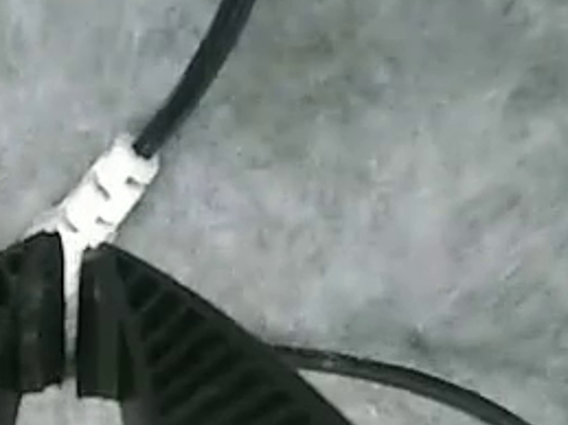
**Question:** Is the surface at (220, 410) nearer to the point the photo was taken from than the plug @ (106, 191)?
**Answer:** Yes

